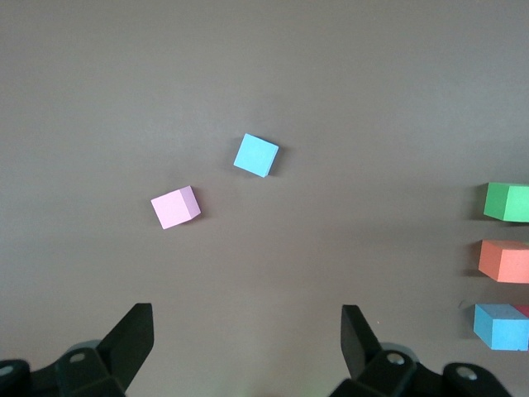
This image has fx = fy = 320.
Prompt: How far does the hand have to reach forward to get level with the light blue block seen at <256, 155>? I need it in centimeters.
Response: 40.7 centimeters

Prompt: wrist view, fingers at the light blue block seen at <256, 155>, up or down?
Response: up

